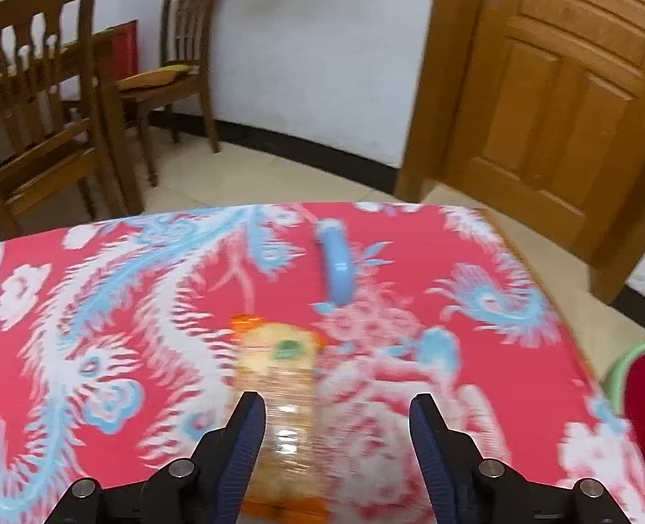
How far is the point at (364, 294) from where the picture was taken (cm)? Approximately 22.7 cm
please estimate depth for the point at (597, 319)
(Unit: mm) Approximately 960 mm
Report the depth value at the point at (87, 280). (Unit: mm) Approximately 223 mm
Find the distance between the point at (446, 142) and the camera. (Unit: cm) Approximately 136.0 cm
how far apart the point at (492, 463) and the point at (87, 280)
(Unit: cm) Approximately 27.3 cm
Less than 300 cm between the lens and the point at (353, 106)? Yes
